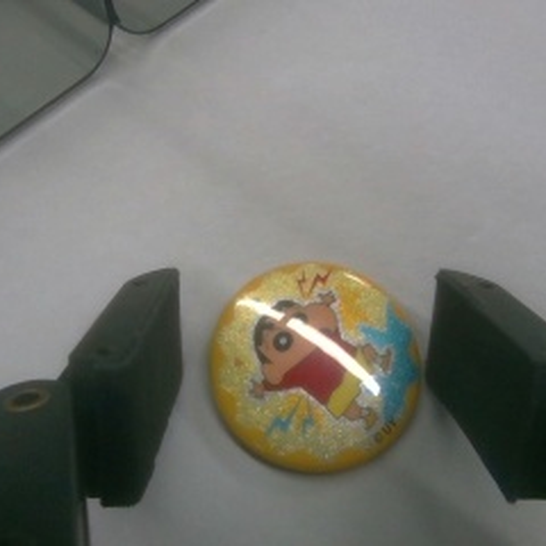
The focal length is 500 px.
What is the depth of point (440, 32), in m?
0.153
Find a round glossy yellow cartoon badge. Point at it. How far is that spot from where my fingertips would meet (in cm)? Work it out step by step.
Where the fingertips would meet: at (302, 301), depth ≈ 11.2 cm
Round glossy yellow cartoon badge: at (315, 358), depth ≈ 10.4 cm
Ahead = object depth − fingertip depth = 10.4 − 11.2 = -0.8 cm
Right of the fingertips ≈ 0.2 cm
Down from the fingertips ≈ 1.1 cm
Total distance = √(ahead² + right² + down²) = √((-0.8)² + 0.2² + 1.1²) = 1.4 cm
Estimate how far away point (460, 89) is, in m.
0.144
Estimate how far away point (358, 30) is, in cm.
15.3
